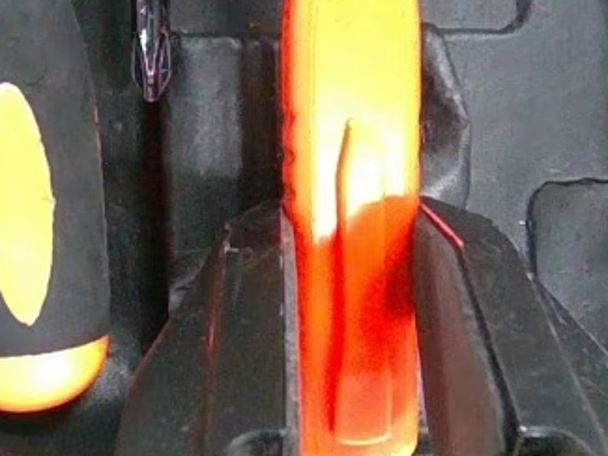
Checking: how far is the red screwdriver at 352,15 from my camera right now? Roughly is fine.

3 in.

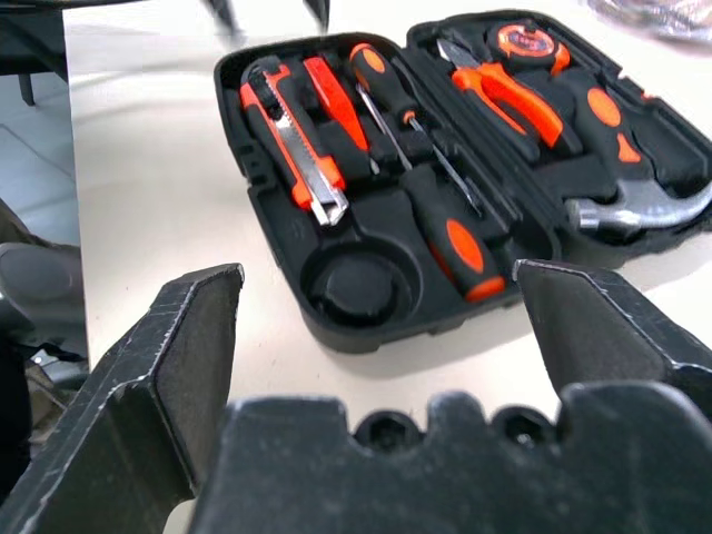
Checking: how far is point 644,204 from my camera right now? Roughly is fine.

10 in.

